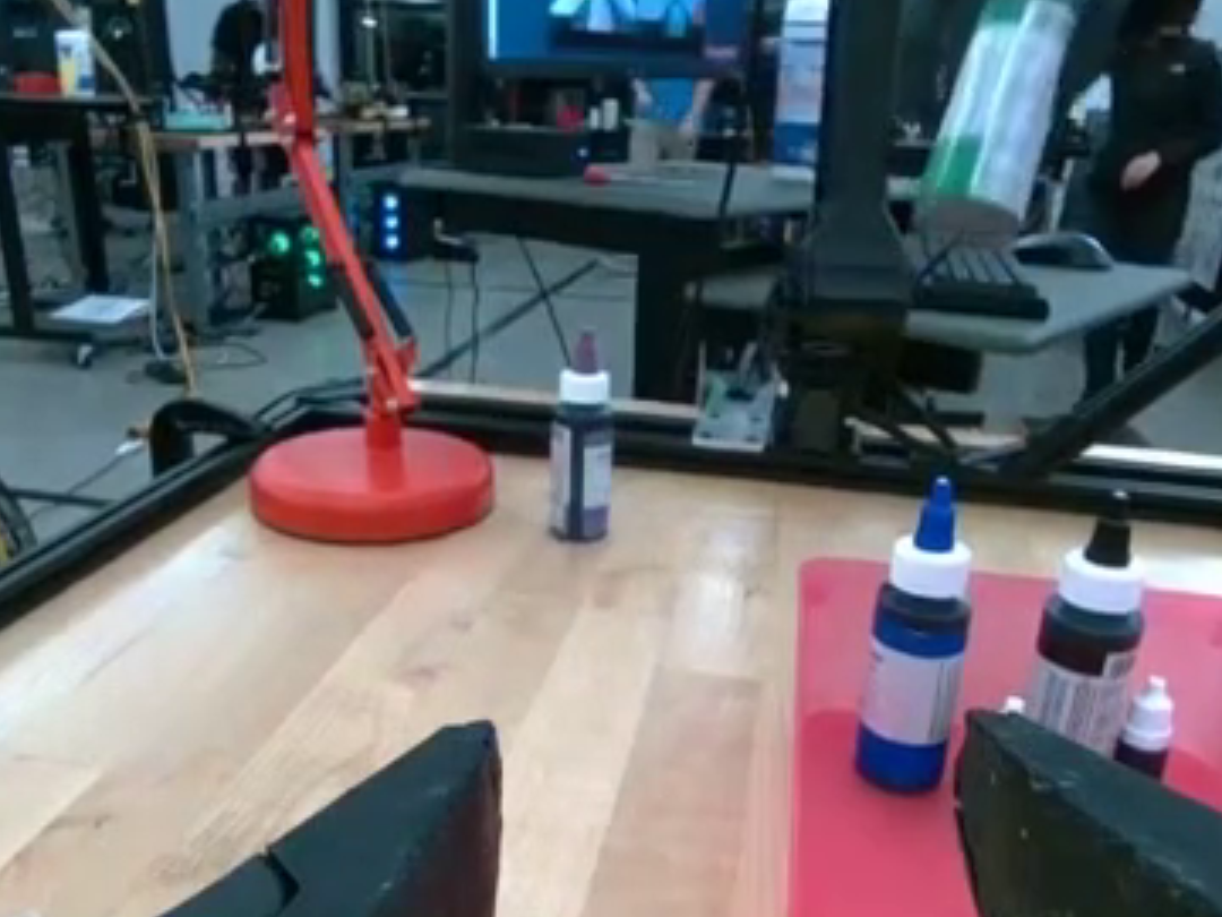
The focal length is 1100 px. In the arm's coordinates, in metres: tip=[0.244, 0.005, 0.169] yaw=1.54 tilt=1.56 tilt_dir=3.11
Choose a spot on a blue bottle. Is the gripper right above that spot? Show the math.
Blue bottle: at (914, 650)
Spot straight below the gripper: below the picture
Gap right in the picture ~ 0.107 m
Gap up in the picture ~ 0.279 m
Picture right, in the arm's axes = (cos(yaw), sin(yaw)) = (cos(1.54), sin(1.54)) = (0.031, 1.000)
Picture up, in the arm's axes = (-sin(yaw), cos(yaw)) = (-1.000, 0.031)
Move = gap right * picture right + gap up * picture up = 0.107 * (0.031, 1.000) + 0.279 * (-1.000, 0.031) = (-0.276, 0.116) m
Goal = tip + move = (0.244, 0.005) + (-0.276, 0.116) = (-0.032, 0.121) m
Length of the move = sqrt((-0.276)**2 + 0.116**2) = 0.299 m
Lined up (within 0.02 m)? 0.299 >= 0.02, so no
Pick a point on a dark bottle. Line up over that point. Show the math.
Dark bottle: at (1087, 636)
Spot straight below the gripper: below the picture
Gap right in the picture ~ 0.165 m
Gap up in the picture ~ 0.266 m
Picture right, in the arm's axes = (cos(yaw), sin(yaw)) = (cos(1.54), sin(1.54)) = (0.031, 1.000)
Picture up, in the arm's axes = (-sin(yaw), cos(yaw)) = (-1.000, 0.031)
Move = gap right * picture right + gap up * picture up = 0.165 * (0.031, 1.000) + 0.266 * (-1.000, 0.031) = (-0.261, 0.173) m
Goal = tip + move = (0.244, 0.005) + (-0.261, 0.173) = (-0.017, 0.178) m
Length of the move = sqrt((-0.261)**2 + 0.173**2) = 0.313 m
Lined up to begin with (within 0.02 m)? 0.313 >= 0.02, so no
